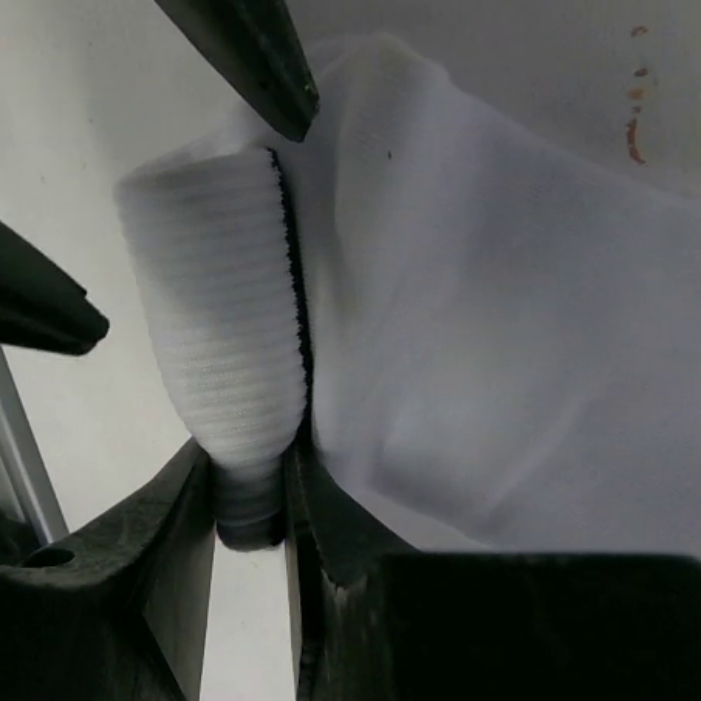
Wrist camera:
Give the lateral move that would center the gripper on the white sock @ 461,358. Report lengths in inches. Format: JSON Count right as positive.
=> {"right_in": 1.7}
